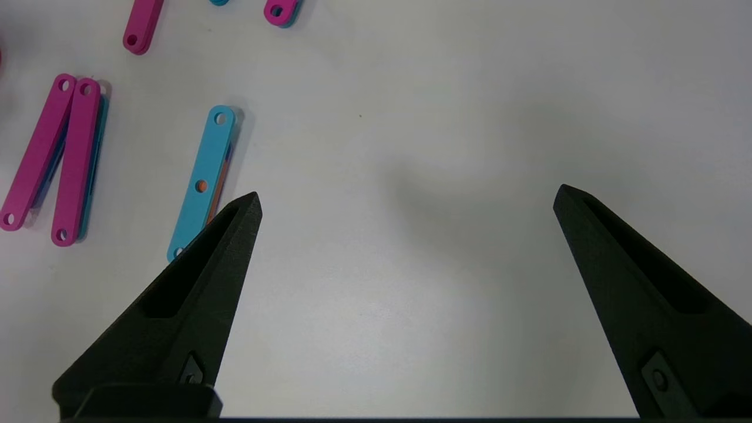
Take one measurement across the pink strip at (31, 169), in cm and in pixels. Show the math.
Real size ~ 12.9 cm
Edges: (6, 230), (71, 75)
Size in the image = sqrt((71 - 6)**2 + (230 - 75)**2) = 168 px
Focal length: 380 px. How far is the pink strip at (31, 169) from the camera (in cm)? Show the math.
Distance from the camera = focal length * real size / size in the image = 380 * 12.9 / 168 = 29.2 cm
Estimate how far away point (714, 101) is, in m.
0.236
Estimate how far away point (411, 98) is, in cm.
26.3
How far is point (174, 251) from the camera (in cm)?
26.8
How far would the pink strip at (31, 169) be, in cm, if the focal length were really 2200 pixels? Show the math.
Distance from the camera = focal length * real size / size in the image = 2200 * 12.9 / 168 = 168.9 cm
